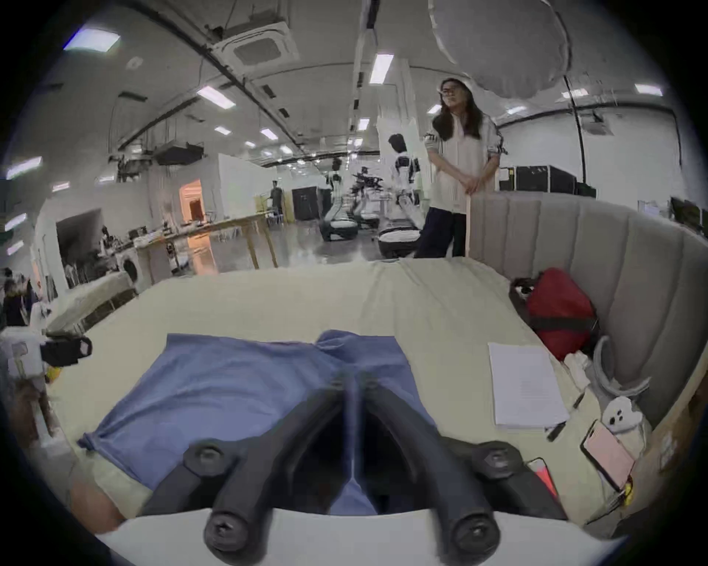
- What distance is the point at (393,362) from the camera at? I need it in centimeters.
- Estimated at 38.6 cm.
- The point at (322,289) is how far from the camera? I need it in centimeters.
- 76.8 cm or so.
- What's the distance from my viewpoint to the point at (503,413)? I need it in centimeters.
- Maybe 24.1 cm.
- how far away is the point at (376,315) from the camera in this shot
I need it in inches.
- It's 22.5 in away.
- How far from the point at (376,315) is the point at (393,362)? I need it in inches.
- My estimate is 7.7 in.
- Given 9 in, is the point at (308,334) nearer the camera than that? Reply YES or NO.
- NO
